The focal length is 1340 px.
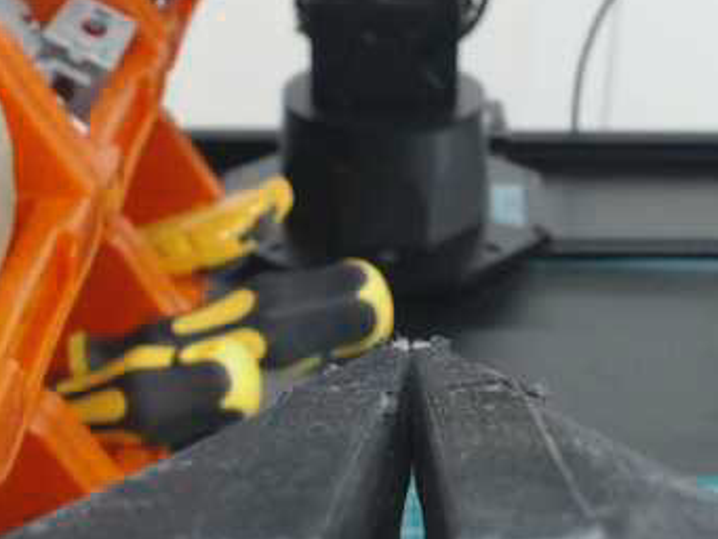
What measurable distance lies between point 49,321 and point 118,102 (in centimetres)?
10.7

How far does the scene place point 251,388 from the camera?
0.397 meters

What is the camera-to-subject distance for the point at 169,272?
492mm

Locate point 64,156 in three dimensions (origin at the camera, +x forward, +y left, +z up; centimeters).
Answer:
(31.5, 6.8, 2.6)

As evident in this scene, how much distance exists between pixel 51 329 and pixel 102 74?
0.119m

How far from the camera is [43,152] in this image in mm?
312

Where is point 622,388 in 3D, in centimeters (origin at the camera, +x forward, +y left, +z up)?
(71.3, -14.1, -6.4)

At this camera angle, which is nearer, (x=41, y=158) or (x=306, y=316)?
(x=41, y=158)

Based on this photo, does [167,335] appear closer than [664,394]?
Yes

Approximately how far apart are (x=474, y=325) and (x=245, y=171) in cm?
21.7

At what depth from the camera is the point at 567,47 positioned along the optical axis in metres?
2.101

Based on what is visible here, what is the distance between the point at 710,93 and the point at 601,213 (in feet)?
4.443

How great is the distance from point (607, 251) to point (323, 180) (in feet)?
0.603

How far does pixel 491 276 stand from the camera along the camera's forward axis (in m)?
0.803

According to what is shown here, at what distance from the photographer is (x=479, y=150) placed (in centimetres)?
81.3

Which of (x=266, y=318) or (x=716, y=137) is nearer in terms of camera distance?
(x=266, y=318)

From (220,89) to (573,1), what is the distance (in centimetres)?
55.9

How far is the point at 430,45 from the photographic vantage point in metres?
0.776

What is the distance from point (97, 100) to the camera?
1.243 ft

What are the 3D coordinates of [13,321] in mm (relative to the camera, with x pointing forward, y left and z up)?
(264, 67, -10)

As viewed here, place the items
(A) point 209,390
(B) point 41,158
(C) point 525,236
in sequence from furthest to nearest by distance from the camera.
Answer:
(C) point 525,236
(A) point 209,390
(B) point 41,158

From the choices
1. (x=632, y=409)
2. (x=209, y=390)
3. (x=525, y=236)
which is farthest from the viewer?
(x=525, y=236)

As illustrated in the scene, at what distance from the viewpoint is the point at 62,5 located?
1.325 feet
